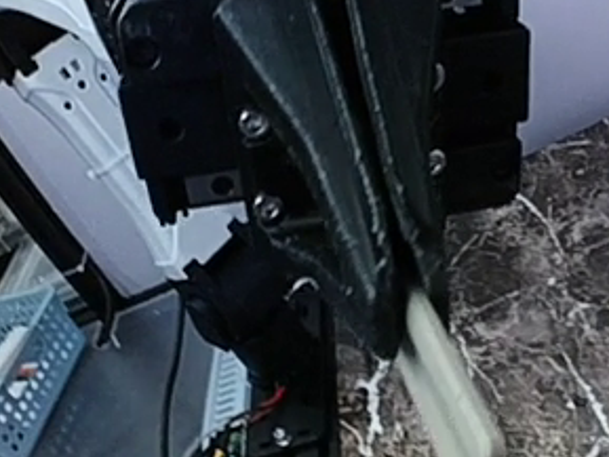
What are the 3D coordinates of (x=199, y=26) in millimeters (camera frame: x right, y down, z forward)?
(-24, -44, 154)

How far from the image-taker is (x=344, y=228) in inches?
4.41

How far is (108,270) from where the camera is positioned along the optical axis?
83.6 centimetres

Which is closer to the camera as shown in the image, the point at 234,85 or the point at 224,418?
the point at 234,85

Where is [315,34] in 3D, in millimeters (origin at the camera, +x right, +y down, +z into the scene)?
(2, -37, 136)

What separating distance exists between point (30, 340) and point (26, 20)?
0.40 m

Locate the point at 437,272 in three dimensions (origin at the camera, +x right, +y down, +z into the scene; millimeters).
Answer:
(20, 7, 106)

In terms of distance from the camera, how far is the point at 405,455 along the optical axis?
1.644 ft

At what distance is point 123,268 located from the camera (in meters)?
0.83

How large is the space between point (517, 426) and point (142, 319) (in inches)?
18.97

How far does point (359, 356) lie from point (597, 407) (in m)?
0.22

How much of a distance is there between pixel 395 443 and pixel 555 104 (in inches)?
15.51

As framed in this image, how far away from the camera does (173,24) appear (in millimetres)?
154

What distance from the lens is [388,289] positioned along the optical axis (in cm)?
10.5

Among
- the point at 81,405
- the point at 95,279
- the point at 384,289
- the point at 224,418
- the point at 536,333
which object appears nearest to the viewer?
the point at 384,289

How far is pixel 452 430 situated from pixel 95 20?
269 mm

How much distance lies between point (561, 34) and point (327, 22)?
1.982 feet

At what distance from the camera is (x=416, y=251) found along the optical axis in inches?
4.21

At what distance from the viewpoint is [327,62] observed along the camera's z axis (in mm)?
131

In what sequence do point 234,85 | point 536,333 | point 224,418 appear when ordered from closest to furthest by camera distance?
point 234,85 → point 536,333 → point 224,418

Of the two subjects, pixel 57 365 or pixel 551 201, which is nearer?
pixel 551 201

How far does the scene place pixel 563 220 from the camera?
59.9 cm

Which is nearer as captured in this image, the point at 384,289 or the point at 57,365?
the point at 384,289
